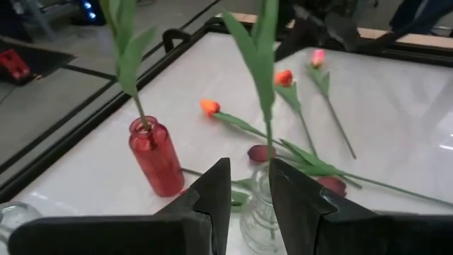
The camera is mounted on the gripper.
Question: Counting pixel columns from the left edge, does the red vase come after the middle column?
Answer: no

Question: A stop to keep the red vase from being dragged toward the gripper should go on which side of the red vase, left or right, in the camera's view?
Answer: right

